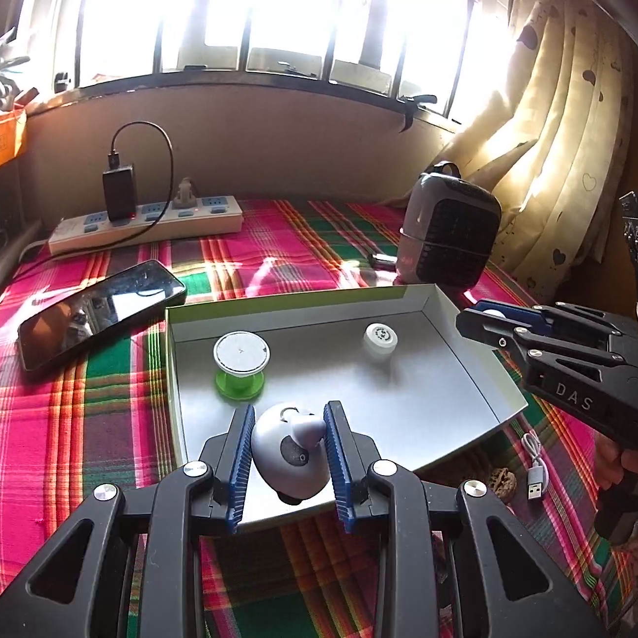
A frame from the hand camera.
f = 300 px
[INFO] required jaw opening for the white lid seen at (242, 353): 0.034 m
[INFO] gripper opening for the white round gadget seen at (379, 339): 0.026 m
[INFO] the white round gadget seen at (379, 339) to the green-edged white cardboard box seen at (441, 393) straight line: 0.069 m
